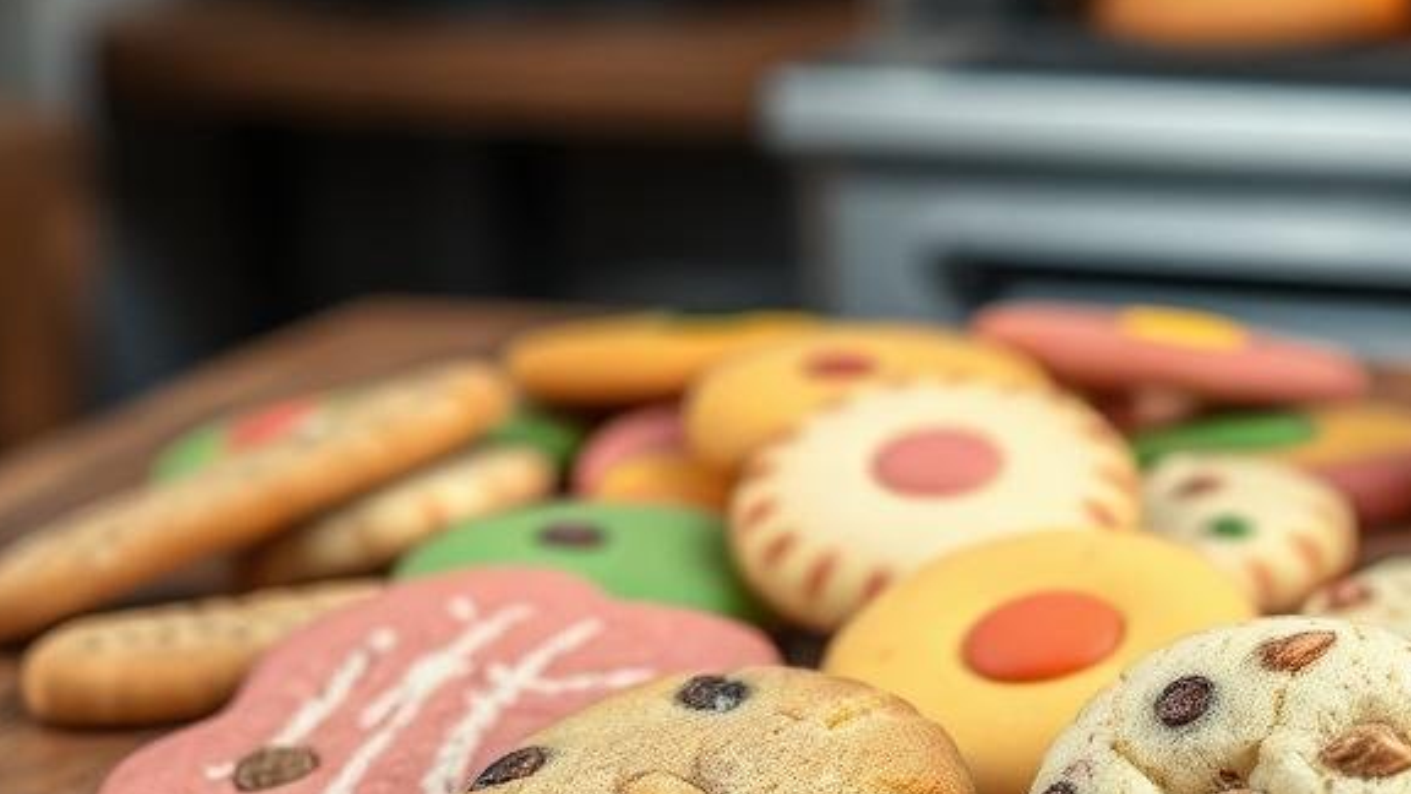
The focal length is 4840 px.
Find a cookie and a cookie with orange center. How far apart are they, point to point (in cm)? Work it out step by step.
Cookie: at (376, 738), depth ~ 62.1 cm
Cookie with orange center: at (1030, 640), depth ~ 62.7 cm
Offset in the image plane ~ 8.5 cm
Depth offset = 62.7 - 62.1 = 0.6 cm
Distance = sqrt(offset in the image plane**2 + depth offset**2) = sqrt(8.5**2 + 0.6**2) = 8.5 cm
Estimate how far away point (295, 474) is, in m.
0.69
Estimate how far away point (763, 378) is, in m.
0.72
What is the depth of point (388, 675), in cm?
63.6
